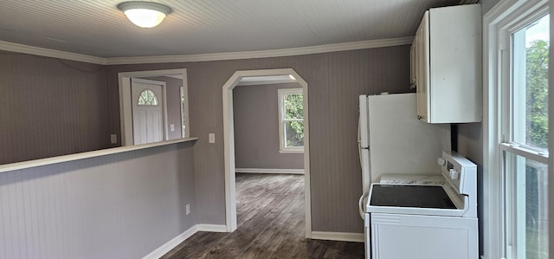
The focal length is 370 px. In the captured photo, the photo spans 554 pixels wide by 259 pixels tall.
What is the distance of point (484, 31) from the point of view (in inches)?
78.4

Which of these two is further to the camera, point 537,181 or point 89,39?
point 89,39

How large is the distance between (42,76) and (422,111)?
3.51 meters

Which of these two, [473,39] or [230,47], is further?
[230,47]

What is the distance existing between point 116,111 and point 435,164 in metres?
3.57

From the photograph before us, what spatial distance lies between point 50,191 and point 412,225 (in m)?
2.32

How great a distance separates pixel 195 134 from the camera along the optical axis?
4.31m

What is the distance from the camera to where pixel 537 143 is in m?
1.56

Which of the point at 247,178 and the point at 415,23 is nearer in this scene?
the point at 415,23

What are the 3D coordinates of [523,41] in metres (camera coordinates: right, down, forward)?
(1.13, -0.41, 1.70)

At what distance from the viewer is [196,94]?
14.0 ft

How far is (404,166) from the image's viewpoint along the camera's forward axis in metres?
3.03

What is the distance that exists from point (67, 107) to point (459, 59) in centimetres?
375

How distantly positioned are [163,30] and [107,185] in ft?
4.30

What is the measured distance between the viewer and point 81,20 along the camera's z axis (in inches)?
102

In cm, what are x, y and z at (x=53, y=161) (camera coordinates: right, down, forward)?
(-146, 21, 241)

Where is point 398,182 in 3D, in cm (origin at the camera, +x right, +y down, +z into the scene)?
(92, 40, 281)

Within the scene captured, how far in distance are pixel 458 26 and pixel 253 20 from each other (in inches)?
54.1

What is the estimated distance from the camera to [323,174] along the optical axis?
3969mm

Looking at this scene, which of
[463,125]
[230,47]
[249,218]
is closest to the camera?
[463,125]

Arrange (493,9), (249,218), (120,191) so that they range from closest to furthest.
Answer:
(493,9) → (120,191) → (249,218)

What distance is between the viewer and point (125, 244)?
3.16 meters

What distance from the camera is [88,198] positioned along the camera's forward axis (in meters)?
2.76
